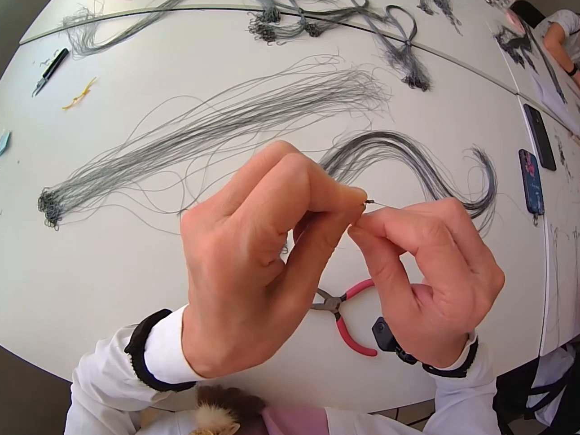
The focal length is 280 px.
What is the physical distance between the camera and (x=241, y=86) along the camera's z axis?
0.338 m

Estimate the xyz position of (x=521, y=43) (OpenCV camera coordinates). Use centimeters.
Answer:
(74.7, -57.7, 52.5)

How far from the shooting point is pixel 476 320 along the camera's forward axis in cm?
9.7

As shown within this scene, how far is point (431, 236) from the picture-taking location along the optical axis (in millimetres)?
103

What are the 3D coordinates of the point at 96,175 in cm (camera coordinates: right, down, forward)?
(-24.8, -5.3, 28.7)

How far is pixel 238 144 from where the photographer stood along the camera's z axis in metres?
0.321

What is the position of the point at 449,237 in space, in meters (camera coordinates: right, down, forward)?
(0.068, 0.009, 0.104)

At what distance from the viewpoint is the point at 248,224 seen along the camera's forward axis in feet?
0.288

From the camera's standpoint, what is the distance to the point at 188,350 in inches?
4.91

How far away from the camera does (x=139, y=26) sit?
0.340 m

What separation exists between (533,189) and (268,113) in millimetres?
524

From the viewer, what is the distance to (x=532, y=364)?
0.557m

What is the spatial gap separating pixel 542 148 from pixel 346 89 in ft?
1.651

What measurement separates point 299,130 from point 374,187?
19.13 inches

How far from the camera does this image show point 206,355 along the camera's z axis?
4.57 inches
